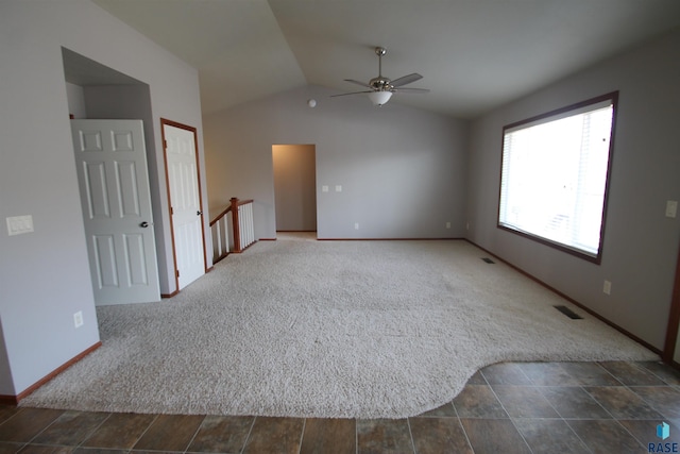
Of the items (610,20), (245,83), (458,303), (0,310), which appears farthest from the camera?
(245,83)

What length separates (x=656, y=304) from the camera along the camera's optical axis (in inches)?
97.7

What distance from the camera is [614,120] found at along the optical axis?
9.33 ft

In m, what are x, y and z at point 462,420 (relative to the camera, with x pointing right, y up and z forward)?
(0.73, -1.15, 1.83)

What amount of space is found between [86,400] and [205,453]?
3.35 feet

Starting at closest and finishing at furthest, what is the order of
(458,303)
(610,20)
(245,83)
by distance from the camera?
(610,20) < (458,303) < (245,83)

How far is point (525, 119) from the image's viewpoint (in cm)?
430

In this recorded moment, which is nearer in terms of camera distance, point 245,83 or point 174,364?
point 174,364

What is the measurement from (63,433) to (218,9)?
365 cm

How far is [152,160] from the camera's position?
341 cm

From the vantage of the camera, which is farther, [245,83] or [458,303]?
[245,83]

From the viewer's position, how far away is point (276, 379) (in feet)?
7.22

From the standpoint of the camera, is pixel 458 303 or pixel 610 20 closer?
pixel 610 20

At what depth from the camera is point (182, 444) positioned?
1687mm

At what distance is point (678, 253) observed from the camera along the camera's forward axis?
90.7 inches

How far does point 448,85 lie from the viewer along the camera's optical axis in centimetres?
455

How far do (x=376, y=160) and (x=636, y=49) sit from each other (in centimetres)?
429

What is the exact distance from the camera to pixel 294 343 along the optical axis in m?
2.66

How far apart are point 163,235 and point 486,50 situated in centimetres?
409

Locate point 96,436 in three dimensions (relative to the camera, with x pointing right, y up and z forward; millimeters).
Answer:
(-1385, -1189, 1748)

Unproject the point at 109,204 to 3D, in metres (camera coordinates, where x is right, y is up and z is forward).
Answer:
(-2.47, 0.24, 3.30)

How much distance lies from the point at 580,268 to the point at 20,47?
509cm

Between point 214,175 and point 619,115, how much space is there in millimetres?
6541
